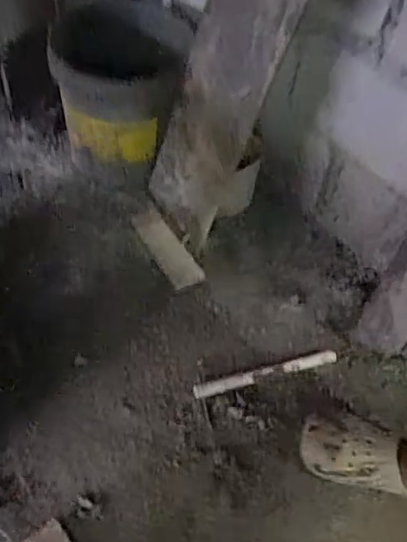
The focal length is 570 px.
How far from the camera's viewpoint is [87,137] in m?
1.304

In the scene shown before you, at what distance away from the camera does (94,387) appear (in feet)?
3.522

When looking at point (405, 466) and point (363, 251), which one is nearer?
point (405, 466)

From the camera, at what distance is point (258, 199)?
4.225ft

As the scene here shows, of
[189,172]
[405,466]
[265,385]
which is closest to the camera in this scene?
[405,466]

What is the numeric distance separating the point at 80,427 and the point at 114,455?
8.2 centimetres

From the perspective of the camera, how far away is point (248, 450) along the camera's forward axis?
104.1 cm

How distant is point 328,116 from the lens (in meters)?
1.104

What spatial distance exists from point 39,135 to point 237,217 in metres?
0.594

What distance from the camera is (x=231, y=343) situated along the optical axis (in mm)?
1189

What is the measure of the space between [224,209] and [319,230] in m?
0.228

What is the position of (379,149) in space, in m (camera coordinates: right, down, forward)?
(0.351, -0.243, 1.153)

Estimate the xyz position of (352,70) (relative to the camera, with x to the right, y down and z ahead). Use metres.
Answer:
(0.265, -0.357, 1.020)

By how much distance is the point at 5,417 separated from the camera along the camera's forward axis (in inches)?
39.80

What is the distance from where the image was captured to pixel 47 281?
1157 millimetres

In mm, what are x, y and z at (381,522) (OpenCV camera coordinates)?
(302, 428, 1005)

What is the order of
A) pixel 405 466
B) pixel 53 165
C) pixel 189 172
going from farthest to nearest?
pixel 53 165
pixel 189 172
pixel 405 466

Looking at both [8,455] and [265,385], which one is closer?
[8,455]

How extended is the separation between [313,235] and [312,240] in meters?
0.014

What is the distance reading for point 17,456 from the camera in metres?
0.976

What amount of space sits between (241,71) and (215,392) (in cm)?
62.2

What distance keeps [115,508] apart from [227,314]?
439mm
